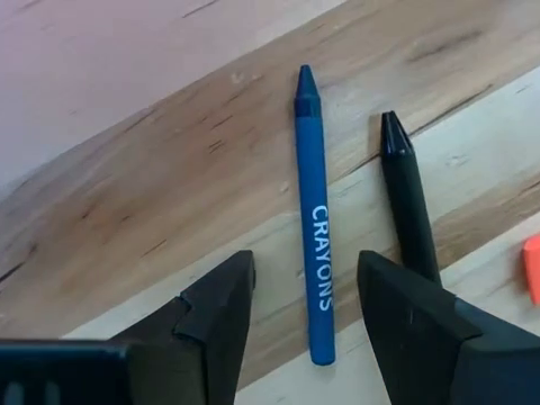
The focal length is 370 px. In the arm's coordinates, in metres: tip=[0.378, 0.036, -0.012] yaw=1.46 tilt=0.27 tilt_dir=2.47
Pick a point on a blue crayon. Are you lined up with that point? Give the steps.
Blue crayon: at (311, 225)
Spot straight below the gripper: (310, 269)
Gap right in the picture ≈ 0.000 m
Gap up in the picture ≈ 0.013 m
Picture right, in the arm's axes = (cos(yaw), sin(yaw)) = (cos(1.46), sin(1.46)) = (0.111, 0.994)
Picture up, in the arm's axes = (-sin(yaw), cos(yaw)) = (-0.994, 0.111)
Move = gap right × picture right + gap up × picture up = 0.000 × (0.111, 0.994) + 0.013 × (-0.994, 0.111) = (-0.013, 0.001) m
Goal = tip + move = (0.378, 0.036) + (-0.013, 0.001) = (0.365, 0.037) m
Length of the move = √((-0.013)² + 0.001²) = 0.013 m
Lined up (within 0.02 m)? 0.013 < 0.02, so yes
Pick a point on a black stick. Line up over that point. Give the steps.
Black stick: at (404, 185)
Spot straight below the gripper: (310, 269)
Gap right in the picture ≈ 0.027 m
Gap up in the picture ≈ 0.025 m
Picture right, in the arm's axes = (cos(yaw), sin(yaw)) = (cos(1.46), sin(1.46)) = (0.111, 0.994)
Picture up, in the arm's axes = (-sin(yaw), cos(yaw)) = (-0.994, 0.111)
Move = gap right × picture right + gap up × picture up = 0.027 × (0.111, 0.994) + 0.025 × (-0.994, 0.111) = (-0.022, 0.030) m
Goal = tip + move = (0.378, 0.036) + (-0.022, 0.030) = (0.356, 0.066) m
Length of the move = √((-0.022)² + 0.030²) = 0.037 m
Lined up already (within 0.02 m)? 0.037 ≥ 0.02, so no
